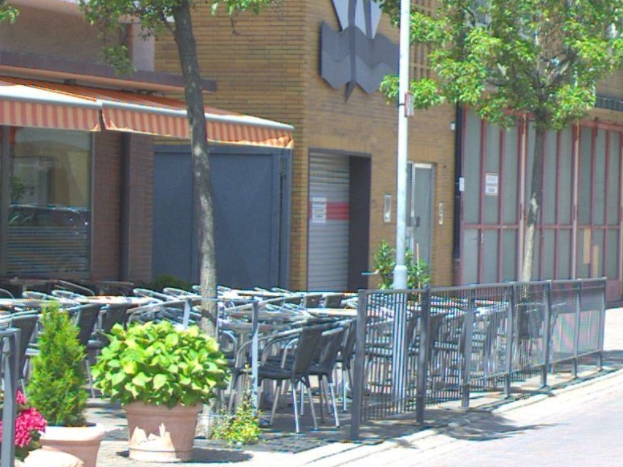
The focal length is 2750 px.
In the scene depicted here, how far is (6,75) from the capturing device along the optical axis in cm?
2608

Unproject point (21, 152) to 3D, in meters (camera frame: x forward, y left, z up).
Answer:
(28.12, 2.97, 0.82)

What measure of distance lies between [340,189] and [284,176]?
164cm

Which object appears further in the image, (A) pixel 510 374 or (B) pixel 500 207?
(B) pixel 500 207

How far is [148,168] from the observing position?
3102cm

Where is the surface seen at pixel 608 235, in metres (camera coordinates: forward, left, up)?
(51.52, -5.56, -0.03)

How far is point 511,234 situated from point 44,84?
66.6ft

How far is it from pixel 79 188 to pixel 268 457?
539 inches

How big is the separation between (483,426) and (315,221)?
15.7 metres

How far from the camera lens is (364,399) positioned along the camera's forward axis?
22858 mm

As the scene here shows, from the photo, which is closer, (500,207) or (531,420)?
(531,420)

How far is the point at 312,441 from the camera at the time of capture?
18.3 m

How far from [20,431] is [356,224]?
86.1 ft

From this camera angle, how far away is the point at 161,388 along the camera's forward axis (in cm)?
1645

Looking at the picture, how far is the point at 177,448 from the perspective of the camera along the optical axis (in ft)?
54.3

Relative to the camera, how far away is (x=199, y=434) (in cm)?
1654

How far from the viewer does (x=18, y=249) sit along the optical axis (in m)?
28.0

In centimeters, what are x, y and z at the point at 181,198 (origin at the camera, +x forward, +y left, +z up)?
(3715, 175, 47)

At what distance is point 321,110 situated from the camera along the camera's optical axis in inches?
1441

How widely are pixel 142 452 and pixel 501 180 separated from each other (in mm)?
27892
